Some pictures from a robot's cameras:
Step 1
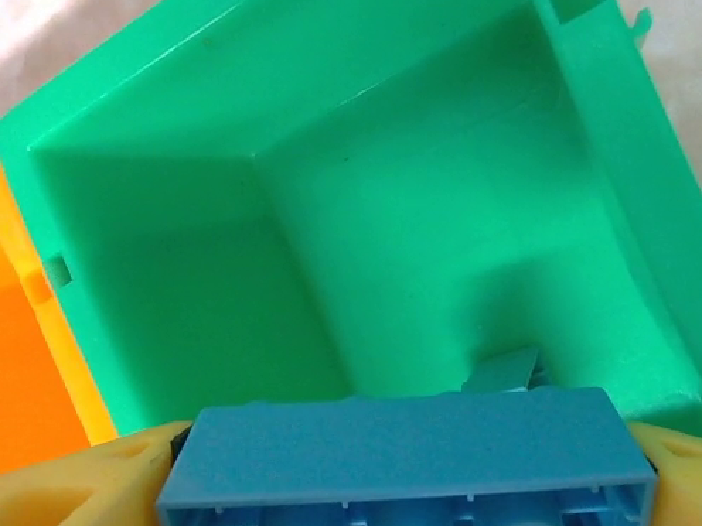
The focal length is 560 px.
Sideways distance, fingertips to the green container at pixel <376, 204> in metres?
0.009 to the left
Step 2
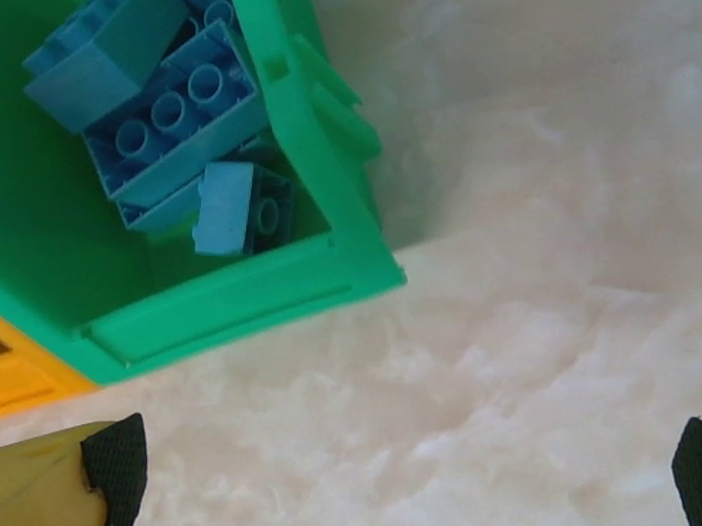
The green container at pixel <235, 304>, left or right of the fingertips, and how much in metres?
0.055 to the left
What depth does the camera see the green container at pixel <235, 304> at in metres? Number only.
0.179
